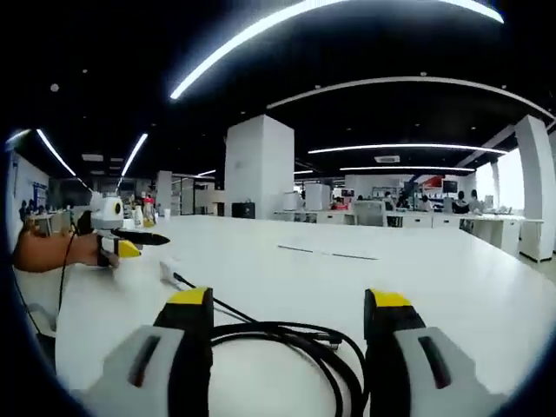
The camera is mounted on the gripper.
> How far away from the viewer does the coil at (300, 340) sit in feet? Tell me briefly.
0.5 feet from the camera.
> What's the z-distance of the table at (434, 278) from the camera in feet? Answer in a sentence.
I'd estimate 0.8 feet.
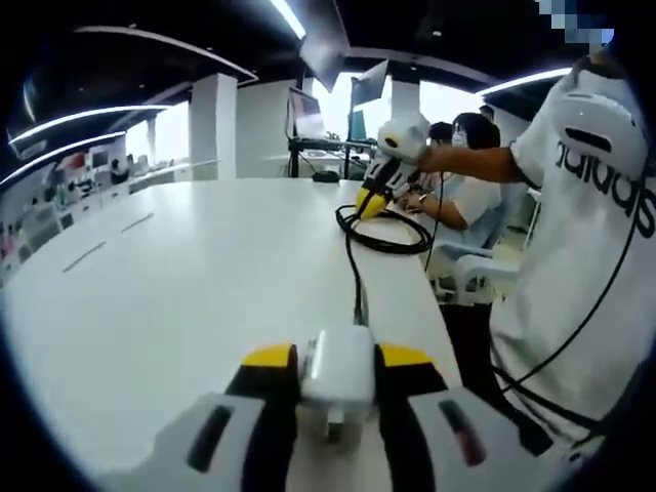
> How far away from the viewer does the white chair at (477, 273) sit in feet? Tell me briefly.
1.3 feet from the camera.
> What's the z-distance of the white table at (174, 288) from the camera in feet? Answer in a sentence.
I'd estimate 0.6 feet.
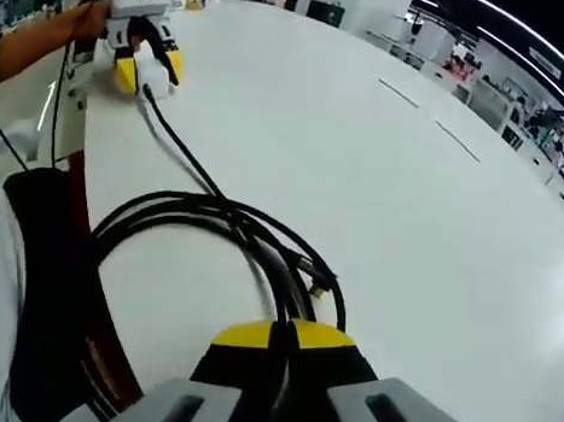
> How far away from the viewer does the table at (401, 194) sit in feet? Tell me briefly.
0.8 feet from the camera.
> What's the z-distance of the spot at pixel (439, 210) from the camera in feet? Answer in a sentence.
I'd estimate 0.8 feet.
